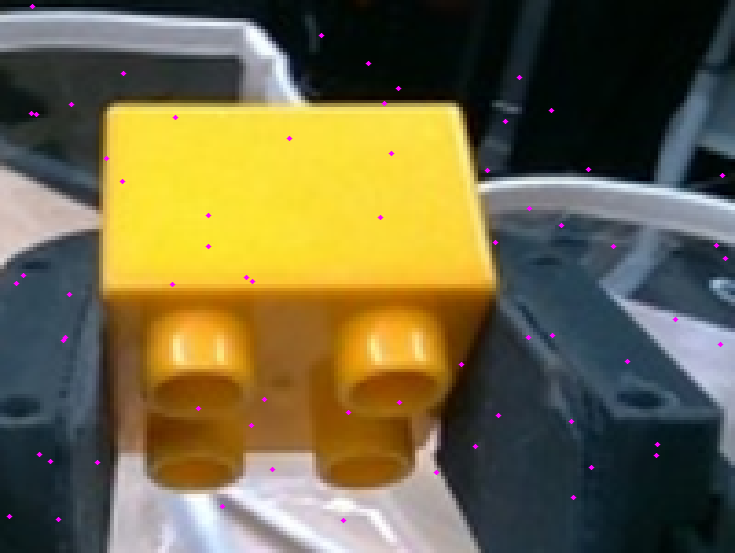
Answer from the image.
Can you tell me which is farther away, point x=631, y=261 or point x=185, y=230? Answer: point x=631, y=261
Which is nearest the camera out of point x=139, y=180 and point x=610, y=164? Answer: point x=139, y=180
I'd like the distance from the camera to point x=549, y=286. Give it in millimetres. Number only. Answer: 95
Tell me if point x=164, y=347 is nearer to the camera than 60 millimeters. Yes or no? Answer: no
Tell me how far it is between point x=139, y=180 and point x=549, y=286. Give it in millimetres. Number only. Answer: 35
